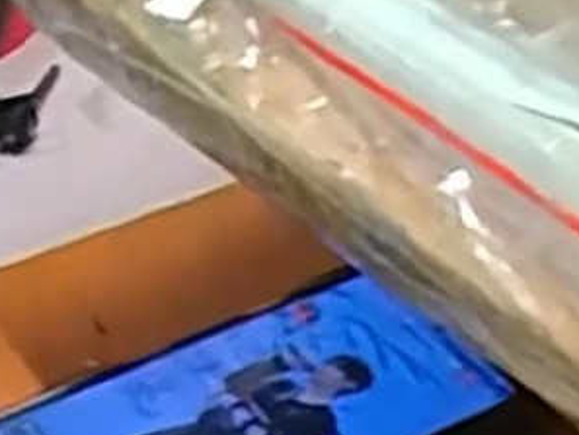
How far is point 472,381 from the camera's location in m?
0.415

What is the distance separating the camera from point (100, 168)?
54.2 cm

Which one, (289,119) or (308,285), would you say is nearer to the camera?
(289,119)

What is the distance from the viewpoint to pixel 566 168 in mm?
248

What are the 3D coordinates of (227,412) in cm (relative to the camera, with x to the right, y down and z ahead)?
(-1.7, 5.3, 40.6)

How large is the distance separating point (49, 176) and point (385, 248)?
294 mm

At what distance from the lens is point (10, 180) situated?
0.542 metres

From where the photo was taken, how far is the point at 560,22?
0.307m

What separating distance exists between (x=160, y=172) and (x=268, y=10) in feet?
0.707

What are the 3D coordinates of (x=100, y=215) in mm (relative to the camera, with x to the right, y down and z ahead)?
(-65, -1, 518)

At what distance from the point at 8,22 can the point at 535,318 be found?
0.391 metres

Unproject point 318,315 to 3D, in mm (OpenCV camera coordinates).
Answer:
(8, 28, 438)

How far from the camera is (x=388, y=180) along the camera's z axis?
0.272 m

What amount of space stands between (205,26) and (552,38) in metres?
0.074

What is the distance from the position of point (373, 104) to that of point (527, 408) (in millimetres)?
146

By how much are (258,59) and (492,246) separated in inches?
3.25

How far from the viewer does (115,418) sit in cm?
40.9

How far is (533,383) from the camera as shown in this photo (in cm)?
23.7

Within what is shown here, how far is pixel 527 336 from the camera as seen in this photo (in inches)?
9.46
